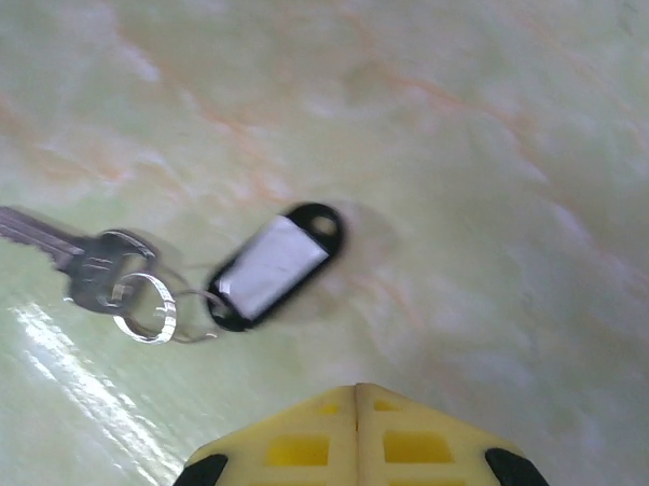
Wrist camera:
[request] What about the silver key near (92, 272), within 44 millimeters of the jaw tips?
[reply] No.
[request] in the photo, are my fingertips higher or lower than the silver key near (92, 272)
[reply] Lower.
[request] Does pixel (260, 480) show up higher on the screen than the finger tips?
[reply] No.
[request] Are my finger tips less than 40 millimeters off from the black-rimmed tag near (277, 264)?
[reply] No.
